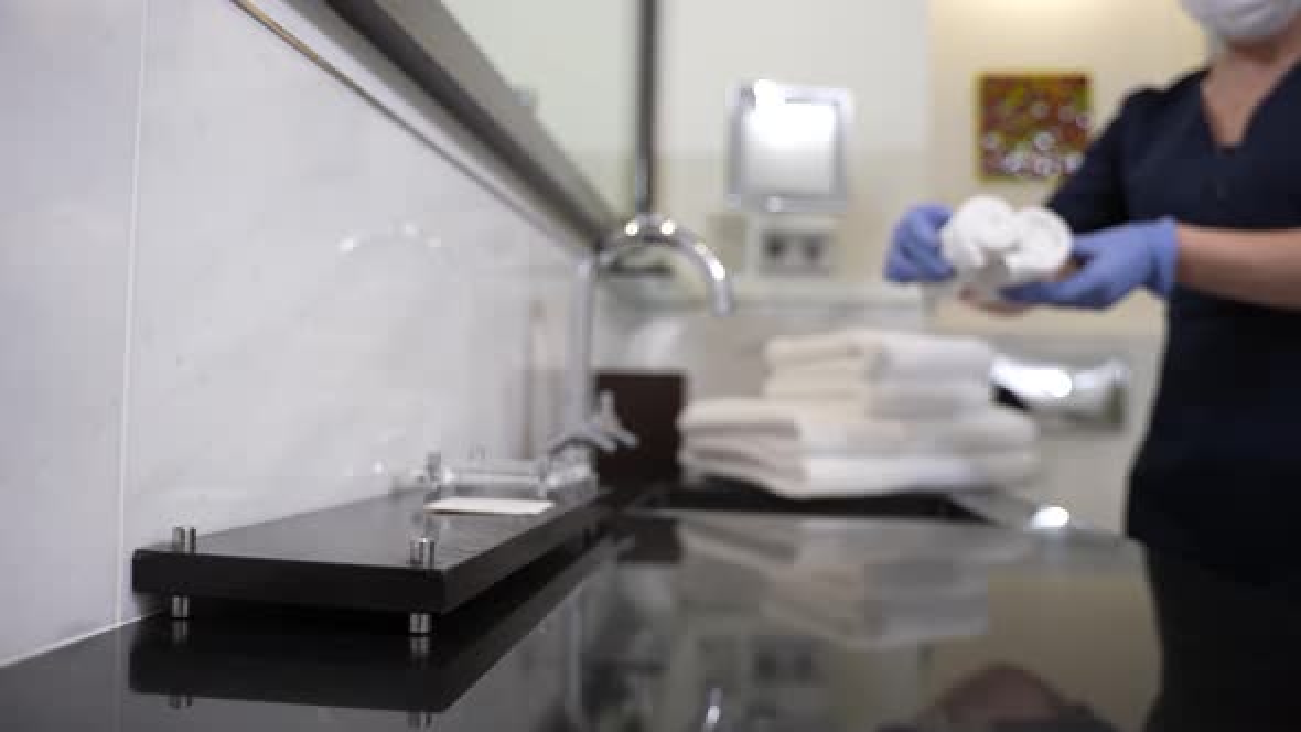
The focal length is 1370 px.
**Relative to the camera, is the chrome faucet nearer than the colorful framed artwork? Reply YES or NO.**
YES

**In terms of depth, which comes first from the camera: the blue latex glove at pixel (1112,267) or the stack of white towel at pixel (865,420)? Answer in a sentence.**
The nearer to the camera, of the blue latex glove at pixel (1112,267) and the stack of white towel at pixel (865,420), is the blue latex glove.

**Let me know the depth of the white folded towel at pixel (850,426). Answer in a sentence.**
The camera sees the white folded towel at pixel (850,426) at a depth of 1.52 m.

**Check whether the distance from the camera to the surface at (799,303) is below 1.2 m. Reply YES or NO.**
NO

